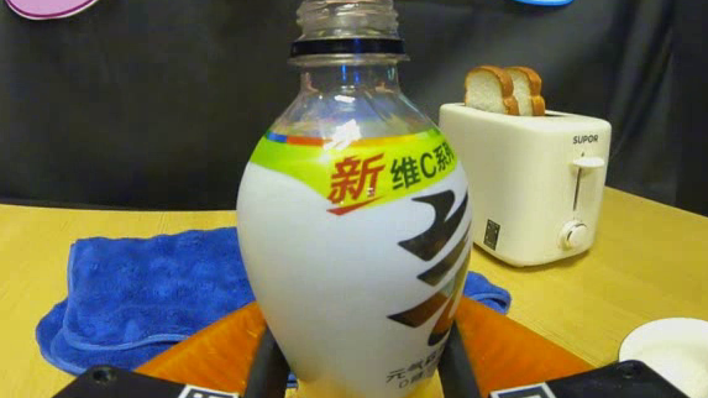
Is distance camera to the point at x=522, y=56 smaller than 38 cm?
No
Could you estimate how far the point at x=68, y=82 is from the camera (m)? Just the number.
0.455
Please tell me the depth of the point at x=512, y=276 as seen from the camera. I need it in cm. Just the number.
38.2
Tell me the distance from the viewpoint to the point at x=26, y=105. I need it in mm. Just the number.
444
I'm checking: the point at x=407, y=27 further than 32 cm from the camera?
Yes
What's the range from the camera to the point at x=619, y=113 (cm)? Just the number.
74.5
